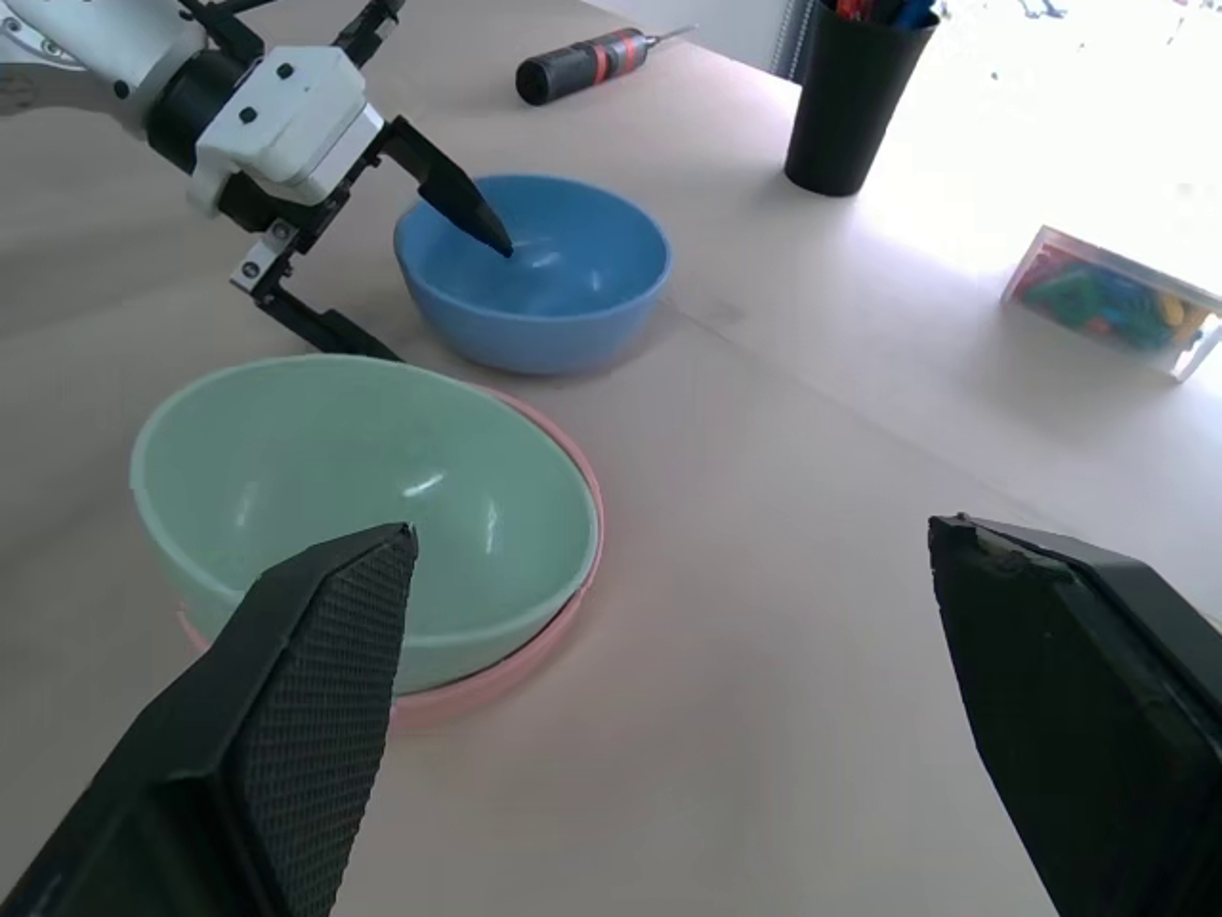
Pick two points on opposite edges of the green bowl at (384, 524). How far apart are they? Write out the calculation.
Real size: about 13.3 cm
Edge pixels: (134, 453), (581, 581)
Size in pixels = sqrt((581 - 134)^2 + (581 - 453)^2) = 465 px
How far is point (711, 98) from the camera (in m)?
0.643
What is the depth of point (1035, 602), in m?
0.075
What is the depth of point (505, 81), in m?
0.620
